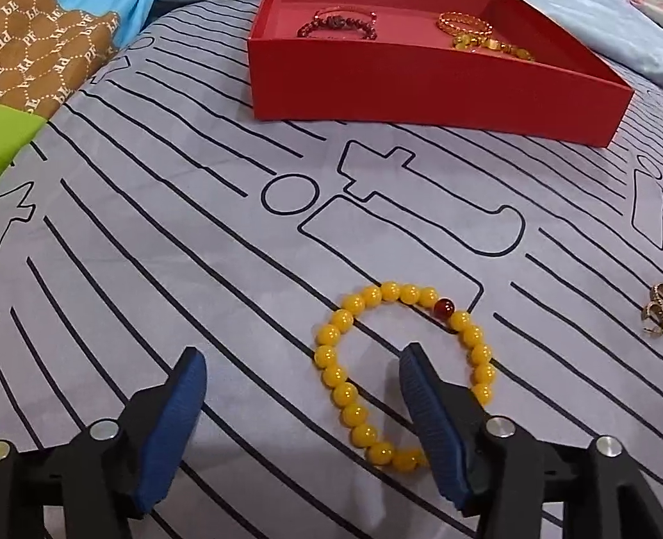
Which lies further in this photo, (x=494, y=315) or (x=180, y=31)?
(x=180, y=31)

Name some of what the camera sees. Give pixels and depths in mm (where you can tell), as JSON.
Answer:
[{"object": "shallow red cardboard tray", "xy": [428, 91], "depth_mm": 189}, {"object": "dark red bead bracelet", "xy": [337, 22]}]

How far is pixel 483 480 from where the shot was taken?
2.62 inches

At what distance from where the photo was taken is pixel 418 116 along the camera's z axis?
0.204 meters

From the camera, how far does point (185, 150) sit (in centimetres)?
18.6

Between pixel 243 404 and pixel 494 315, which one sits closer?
pixel 243 404

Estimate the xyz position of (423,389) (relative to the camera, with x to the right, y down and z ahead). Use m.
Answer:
(0.024, 0.031, 0.098)

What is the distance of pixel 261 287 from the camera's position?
14.3cm

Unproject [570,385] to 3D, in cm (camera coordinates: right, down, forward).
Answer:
(9.2, 4.5, 12.7)

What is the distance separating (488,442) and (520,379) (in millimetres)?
65

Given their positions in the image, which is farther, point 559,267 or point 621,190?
point 621,190

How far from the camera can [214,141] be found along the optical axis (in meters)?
0.192

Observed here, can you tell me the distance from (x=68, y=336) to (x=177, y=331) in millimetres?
45

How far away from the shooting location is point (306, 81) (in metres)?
0.184

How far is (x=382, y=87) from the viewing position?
0.187 meters

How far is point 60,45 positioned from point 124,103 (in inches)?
5.48

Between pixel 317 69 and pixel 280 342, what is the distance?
133 mm

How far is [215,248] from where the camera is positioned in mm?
151
